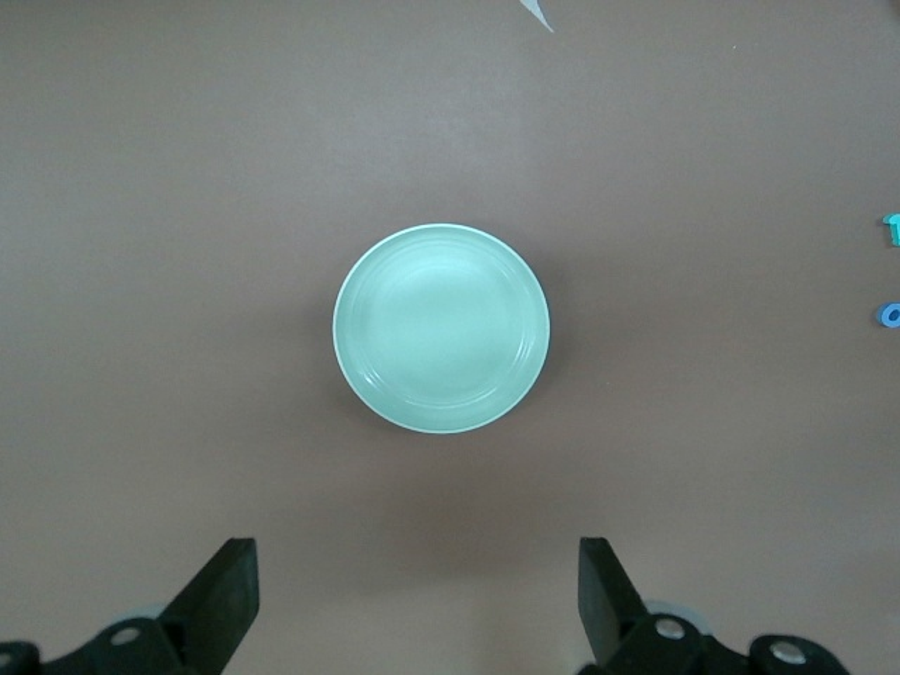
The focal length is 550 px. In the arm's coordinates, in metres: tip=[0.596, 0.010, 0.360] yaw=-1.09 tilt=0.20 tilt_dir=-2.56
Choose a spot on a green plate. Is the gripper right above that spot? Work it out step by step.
Green plate: pixel (442, 328)
Going straight down, the gripper lands at: (434, 299)
Error right in the image ~ 0.007 m
Error up in the image ~ -0.028 m
Image right, in the arm's axes = (cos(yaw), sin(yaw)) = (cos(-1.09), sin(-1.09)) = (0.462, -0.887)
Image up, in the arm's axes = (-sin(yaw), cos(yaw)) = (0.887, 0.462)
Move = error right * image right + error up * image up = 0.007 * (0.462, -0.887) + (-0.028) * (0.887, 0.462) = (-0.022, -0.019) m
New position = tip + move = (0.596, 0.010) + (-0.022, -0.019) = (0.574, -0.009) m
Distance to move = sqrt((-0.022)**2 + (-0.019)**2) = 0.029 m
Lined up (within 0.02 m)? 0.029 >= 0.02, so no
